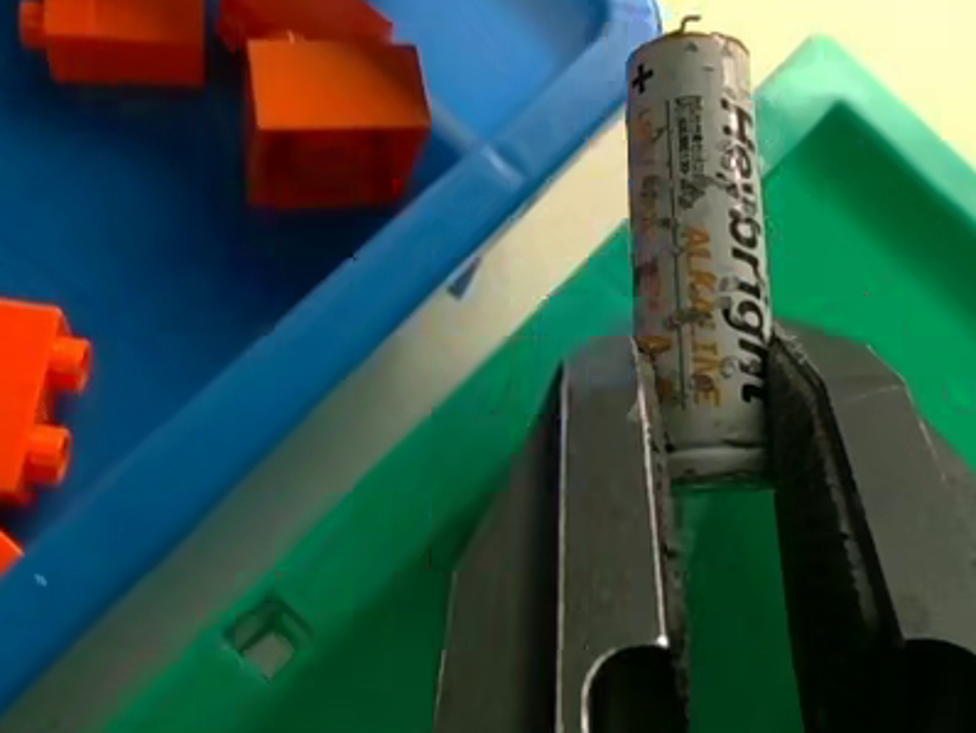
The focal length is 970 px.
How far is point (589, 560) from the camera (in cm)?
6.2
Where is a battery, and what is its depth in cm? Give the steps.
Position in the image: (695, 273)
Edges: (631, 261), (766, 256)
Apparent size = sqrt((766 - 631)^2 + (261 - 256)^2) = 135 px
Physical size: about 1.4 cm
Depth = focal length * physical size / apparent size = 970 * 1.4 / 135 = 10.1 cm
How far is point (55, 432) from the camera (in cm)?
15.2
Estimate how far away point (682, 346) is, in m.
0.092
